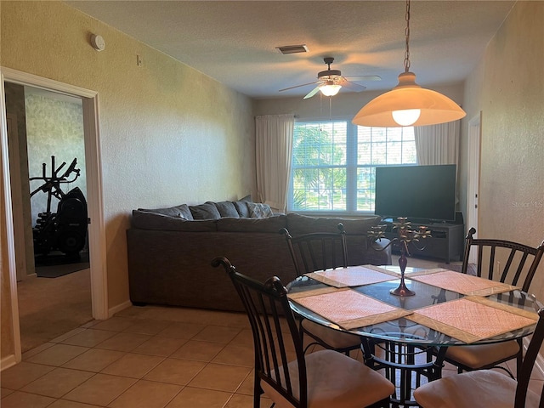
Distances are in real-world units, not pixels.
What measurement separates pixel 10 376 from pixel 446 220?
5203 mm

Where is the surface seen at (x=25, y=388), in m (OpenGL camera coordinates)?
(-1.50, -1.12, -2.39)

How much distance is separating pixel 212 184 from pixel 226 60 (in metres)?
1.73

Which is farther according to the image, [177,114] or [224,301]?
[177,114]

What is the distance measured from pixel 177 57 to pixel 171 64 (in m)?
0.10

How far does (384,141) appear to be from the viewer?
6.66m

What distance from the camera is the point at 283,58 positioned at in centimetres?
455

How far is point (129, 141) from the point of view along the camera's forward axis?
3.84 meters

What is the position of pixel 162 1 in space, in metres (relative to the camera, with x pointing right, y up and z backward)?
(-0.85, 1.57, -3.05)

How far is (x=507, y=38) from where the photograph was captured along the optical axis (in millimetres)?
3381

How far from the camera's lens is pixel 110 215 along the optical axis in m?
3.60

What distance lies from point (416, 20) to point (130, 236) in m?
3.30

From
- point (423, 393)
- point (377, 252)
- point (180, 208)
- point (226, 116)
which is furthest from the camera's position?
point (226, 116)

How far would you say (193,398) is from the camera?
227 centimetres

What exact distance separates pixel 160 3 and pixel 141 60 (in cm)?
101

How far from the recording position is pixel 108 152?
3.56 meters

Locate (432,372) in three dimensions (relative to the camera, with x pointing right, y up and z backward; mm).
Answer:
(778, -819, -1907)

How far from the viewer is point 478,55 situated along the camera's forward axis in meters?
4.57

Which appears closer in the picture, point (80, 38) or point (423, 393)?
point (423, 393)

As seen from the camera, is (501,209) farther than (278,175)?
No

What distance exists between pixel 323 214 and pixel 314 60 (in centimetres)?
307

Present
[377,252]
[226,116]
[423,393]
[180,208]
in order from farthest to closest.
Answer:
[226,116]
[180,208]
[377,252]
[423,393]

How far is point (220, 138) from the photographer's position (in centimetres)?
584
